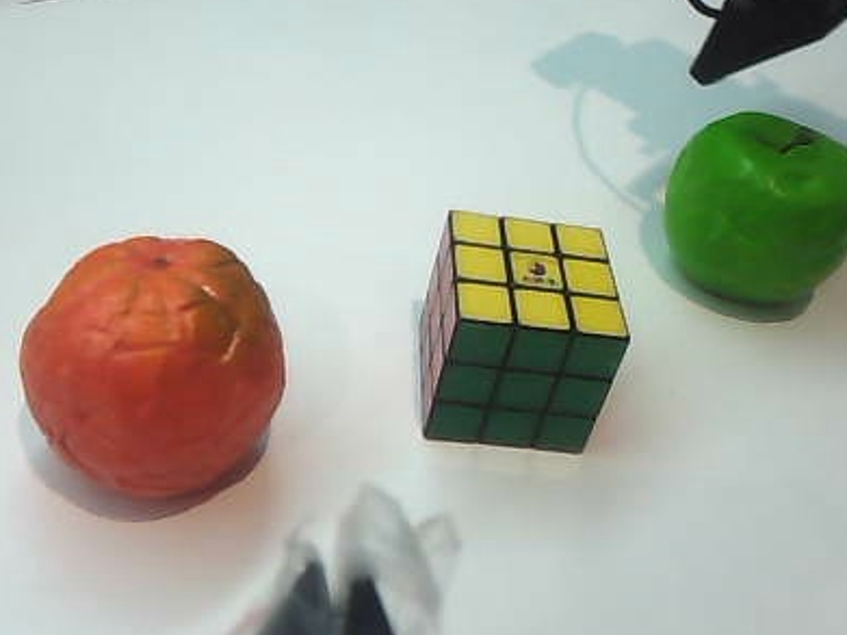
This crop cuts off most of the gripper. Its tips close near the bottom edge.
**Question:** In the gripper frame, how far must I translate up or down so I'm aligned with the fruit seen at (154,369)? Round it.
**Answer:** It's 8cm down.

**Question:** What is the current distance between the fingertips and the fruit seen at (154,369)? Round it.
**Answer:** Close to 18cm.

